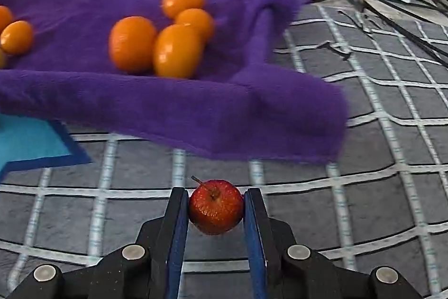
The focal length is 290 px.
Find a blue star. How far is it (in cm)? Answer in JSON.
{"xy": [19, 143], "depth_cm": 17.4}
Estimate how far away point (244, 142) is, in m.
0.16
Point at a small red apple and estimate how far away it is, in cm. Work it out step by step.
Pixel: (216, 202)
Edges: (213, 235), (219, 180)
Apparent size = sqrt((219 - 213)^2 + (235 - 180)^2) = 55 px
Real size ≈ 2.2 cm
Depth = focal length * real size / apparent size = 290 * 2.2 / 55 = 11.6 cm
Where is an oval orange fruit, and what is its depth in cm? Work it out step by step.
Pixel: (179, 46)
Edges: (154, 48), (202, 54)
Apparent size = sqrt((202 - 154)^2 + (54 - 48)^2) = 48 px
Real size ≈ 3.1 cm
Depth = focal length * real size / apparent size = 290 * 3.1 / 48 = 18.7 cm
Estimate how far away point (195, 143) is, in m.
0.16
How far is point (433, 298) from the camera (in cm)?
9.3
